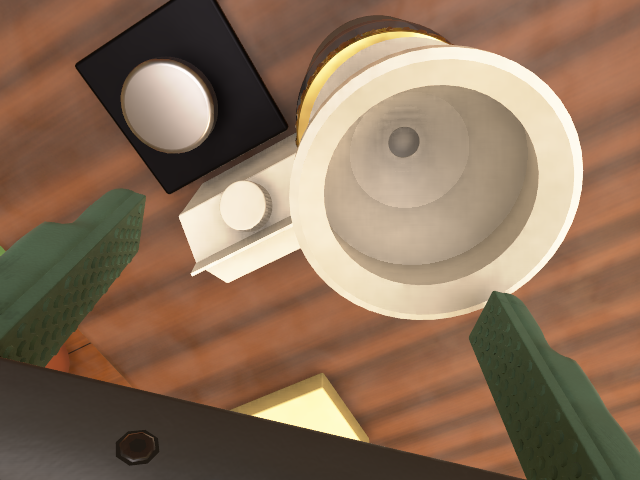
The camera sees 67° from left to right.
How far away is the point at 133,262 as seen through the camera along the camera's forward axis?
41.0 cm

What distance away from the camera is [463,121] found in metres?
0.196

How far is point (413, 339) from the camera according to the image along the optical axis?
1.437ft

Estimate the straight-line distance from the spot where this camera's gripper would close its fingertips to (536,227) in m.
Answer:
0.075

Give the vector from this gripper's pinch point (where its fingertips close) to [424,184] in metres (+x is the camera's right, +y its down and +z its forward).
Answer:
(0.048, -0.035, 0.064)

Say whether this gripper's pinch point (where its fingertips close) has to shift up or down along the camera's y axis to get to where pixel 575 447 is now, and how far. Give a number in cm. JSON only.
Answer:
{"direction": "down", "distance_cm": 3.3}

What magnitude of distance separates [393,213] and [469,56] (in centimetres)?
8.8

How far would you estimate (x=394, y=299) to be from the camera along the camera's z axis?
17.3 centimetres

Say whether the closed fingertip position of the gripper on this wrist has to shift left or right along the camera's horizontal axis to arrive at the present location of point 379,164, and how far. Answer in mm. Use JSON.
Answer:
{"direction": "right", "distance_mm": 28}

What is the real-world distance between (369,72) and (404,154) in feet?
0.304

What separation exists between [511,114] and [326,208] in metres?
0.076

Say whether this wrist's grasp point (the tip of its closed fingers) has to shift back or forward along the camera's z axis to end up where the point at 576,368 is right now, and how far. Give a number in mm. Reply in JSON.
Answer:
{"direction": "back", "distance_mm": 29}

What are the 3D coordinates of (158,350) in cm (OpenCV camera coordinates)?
(-15.1, 10.4, 45.2)

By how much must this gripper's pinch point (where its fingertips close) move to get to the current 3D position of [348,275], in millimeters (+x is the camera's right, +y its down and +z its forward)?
(11, 3, 17)

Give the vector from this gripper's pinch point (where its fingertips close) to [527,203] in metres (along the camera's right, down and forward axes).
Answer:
(0.073, -0.022, 0.016)

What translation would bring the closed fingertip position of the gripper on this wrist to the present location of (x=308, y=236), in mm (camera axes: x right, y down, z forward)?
(-3, -11, 8)

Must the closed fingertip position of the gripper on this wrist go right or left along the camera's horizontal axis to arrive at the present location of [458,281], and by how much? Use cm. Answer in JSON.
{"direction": "right", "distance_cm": 5.1}

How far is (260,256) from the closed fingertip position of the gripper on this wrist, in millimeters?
177

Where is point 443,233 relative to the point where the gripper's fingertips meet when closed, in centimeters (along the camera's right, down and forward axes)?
(5.3, -1.2, 5.1)

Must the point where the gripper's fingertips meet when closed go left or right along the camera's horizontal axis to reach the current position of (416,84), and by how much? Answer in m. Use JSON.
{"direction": "right", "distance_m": 0.029}
